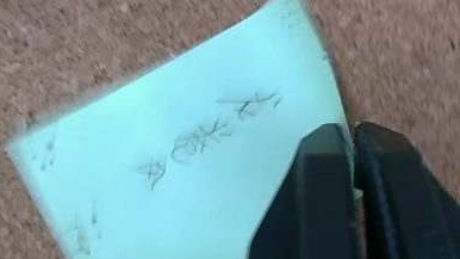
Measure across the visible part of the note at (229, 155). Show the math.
True size ≈ 7.1 cm
Opposite edges: (63, 252), (339, 93)
Size in pixels = √((339 − 63)² + (252 − 93)²) = 319 px
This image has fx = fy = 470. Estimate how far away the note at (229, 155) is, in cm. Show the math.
Distance from the camera = focal length × true size / size in pixels = 470 × 7.1 / 319 = 10.5 cm
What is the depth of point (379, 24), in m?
0.116
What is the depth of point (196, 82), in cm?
11.2
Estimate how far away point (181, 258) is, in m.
0.103
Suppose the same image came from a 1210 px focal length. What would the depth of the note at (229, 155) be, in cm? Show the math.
Distance from the camera = focal length × true size / size in pixels = 1210 × 7.1 / 319 = 26.9 cm
